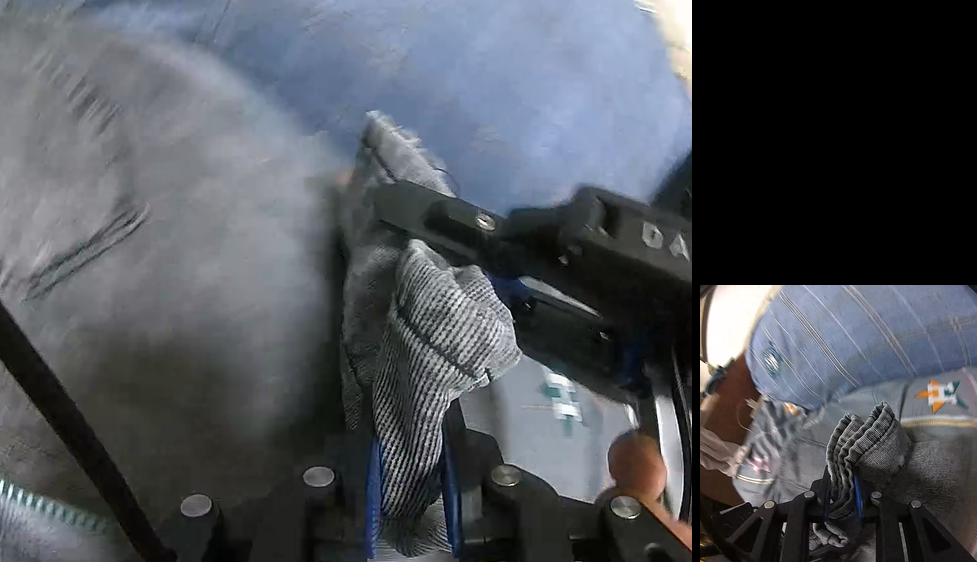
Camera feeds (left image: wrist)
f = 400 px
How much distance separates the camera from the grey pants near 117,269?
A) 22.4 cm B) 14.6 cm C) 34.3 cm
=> B
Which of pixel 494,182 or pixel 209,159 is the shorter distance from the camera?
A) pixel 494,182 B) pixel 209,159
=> B
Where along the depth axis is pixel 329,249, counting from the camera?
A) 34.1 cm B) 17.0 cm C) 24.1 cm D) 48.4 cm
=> C
